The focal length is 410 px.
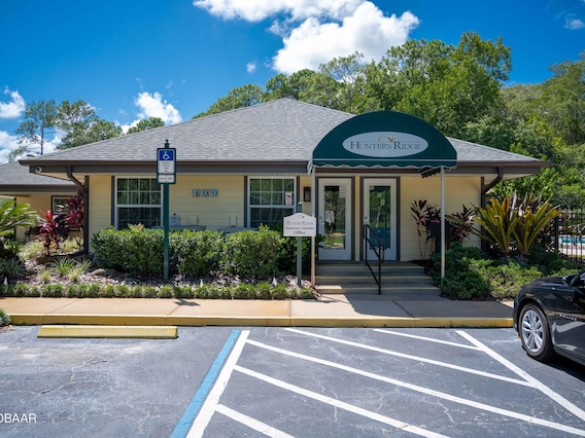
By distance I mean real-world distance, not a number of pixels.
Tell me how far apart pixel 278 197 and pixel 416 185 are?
3983mm

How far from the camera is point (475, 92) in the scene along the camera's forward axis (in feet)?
91.5

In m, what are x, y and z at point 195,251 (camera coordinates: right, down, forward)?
(-2.19, 0.73, 9.10)

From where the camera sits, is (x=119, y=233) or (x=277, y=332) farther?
(x=119, y=233)

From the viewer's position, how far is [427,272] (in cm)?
1028

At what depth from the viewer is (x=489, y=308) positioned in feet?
25.8

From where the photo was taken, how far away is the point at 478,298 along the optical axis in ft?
28.5

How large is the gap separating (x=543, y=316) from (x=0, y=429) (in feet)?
19.5

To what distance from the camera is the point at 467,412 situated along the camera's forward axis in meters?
3.88

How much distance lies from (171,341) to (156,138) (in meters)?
7.82

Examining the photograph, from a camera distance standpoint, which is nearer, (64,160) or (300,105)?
(64,160)

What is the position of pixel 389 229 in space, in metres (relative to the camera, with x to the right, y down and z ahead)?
(2.78, 0.31, 11.74)

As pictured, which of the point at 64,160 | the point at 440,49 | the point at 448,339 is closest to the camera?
the point at 448,339

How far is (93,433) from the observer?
3.39 metres

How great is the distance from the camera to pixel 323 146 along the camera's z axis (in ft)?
27.9

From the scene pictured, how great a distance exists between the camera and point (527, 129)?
25.8 m

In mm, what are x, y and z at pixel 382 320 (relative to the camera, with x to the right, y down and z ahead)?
(1541, 1739, 7018)

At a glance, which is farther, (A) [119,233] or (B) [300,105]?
(B) [300,105]

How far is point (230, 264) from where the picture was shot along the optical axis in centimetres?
921

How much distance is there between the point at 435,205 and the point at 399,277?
9.64ft

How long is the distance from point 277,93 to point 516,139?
2772cm

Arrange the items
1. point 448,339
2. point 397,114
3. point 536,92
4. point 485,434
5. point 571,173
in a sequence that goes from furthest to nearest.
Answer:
point 536,92 → point 571,173 → point 397,114 → point 448,339 → point 485,434

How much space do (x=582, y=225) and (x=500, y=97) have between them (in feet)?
69.5
